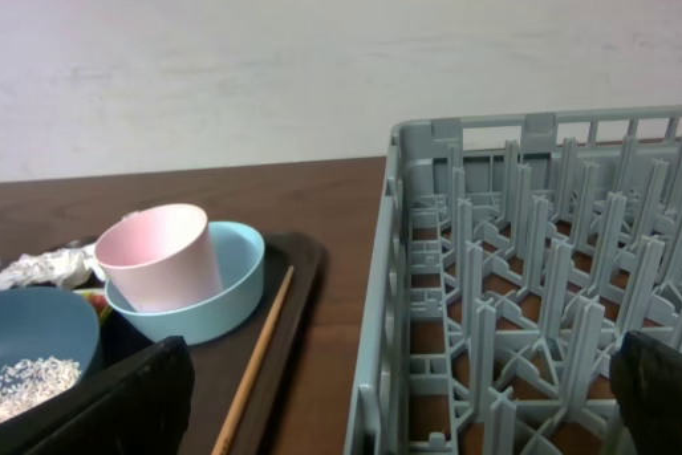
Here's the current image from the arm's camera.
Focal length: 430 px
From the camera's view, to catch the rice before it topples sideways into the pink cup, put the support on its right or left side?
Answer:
Right
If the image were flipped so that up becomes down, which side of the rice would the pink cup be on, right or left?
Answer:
Right
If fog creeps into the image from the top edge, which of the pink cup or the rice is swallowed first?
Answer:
The pink cup
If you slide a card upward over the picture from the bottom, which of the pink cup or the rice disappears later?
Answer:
The pink cup
